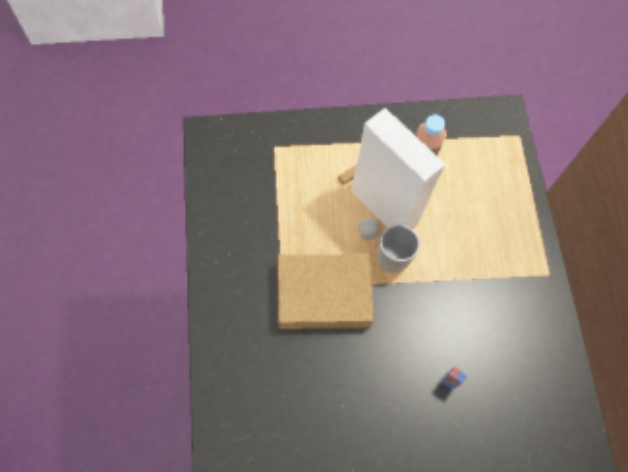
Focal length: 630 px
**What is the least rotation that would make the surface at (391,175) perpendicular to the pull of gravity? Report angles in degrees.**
90 deg

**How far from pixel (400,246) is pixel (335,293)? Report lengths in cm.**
15 cm

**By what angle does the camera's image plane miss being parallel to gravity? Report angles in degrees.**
66 deg

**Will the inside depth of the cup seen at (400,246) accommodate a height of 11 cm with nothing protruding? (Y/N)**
N

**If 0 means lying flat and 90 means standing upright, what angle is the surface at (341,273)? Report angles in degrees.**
0 deg

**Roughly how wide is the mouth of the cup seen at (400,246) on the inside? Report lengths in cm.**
6 cm

